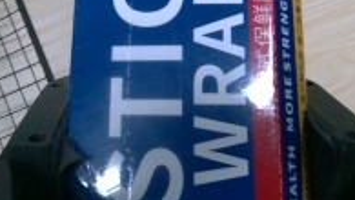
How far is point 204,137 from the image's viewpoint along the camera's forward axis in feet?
0.258

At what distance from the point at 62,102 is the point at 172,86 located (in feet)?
0.085

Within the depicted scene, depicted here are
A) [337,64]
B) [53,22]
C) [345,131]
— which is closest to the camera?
[345,131]

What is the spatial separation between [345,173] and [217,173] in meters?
0.023

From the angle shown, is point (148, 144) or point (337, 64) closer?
point (148, 144)

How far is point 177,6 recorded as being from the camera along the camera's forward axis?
8.3 centimetres

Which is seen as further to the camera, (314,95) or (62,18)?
(62,18)

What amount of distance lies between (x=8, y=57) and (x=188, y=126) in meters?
0.254

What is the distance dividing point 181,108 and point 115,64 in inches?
0.64

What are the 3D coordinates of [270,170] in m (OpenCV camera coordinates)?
(0.017, 0.013, 0.078)

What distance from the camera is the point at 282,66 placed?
0.268 ft

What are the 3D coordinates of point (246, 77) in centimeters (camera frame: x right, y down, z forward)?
(1.4, -0.5, 8.1)

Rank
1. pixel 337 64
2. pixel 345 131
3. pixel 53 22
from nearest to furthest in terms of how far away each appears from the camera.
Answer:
pixel 345 131 → pixel 53 22 → pixel 337 64

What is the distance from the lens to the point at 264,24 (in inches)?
3.25

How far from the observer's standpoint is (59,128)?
7.9 centimetres

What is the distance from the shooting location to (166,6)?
0.083m

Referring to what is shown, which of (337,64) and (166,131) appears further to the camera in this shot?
(337,64)

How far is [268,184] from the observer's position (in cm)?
7.8

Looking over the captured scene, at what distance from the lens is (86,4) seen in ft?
0.269

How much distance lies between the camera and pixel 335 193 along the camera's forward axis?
0.256ft

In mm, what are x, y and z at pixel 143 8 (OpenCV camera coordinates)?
(-7, -20, 82)

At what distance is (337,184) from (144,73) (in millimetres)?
42

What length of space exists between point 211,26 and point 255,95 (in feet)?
0.055
